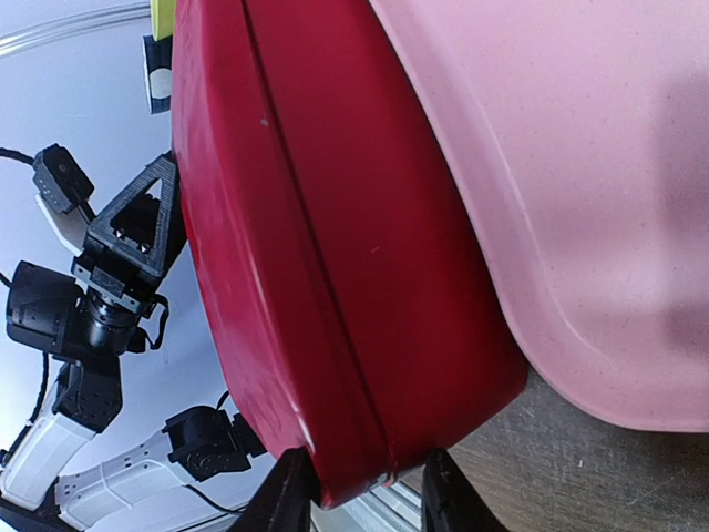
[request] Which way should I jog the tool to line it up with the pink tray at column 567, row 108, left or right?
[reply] right
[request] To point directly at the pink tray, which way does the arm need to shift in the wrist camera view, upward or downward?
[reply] up
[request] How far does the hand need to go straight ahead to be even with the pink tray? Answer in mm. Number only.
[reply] 17
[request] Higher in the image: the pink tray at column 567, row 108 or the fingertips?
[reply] the pink tray at column 567, row 108
